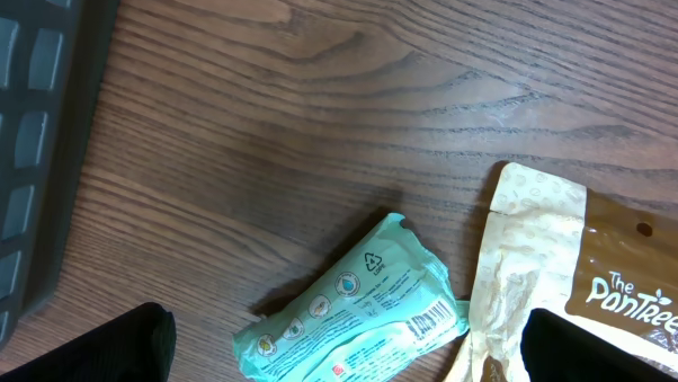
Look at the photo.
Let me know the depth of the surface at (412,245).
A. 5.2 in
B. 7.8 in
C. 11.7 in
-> B
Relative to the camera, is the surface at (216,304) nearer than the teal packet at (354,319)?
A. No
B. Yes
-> A
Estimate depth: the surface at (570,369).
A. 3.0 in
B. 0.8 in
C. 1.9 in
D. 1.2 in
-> A
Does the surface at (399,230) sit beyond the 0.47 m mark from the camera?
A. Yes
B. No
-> B
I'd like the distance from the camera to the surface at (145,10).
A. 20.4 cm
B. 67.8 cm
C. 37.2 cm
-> A
